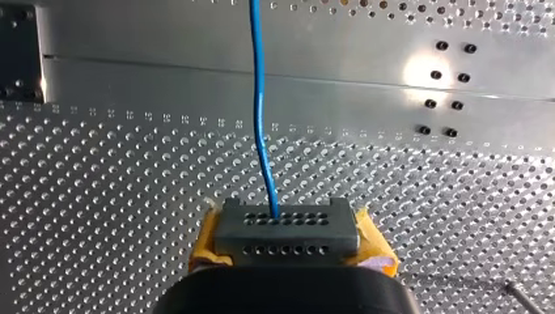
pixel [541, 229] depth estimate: 481 millimetres
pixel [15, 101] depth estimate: 428 millimetres
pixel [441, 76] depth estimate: 419 millimetres
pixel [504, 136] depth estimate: 445 millimetres
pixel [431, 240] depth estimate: 486 millimetres
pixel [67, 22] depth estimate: 404 millimetres
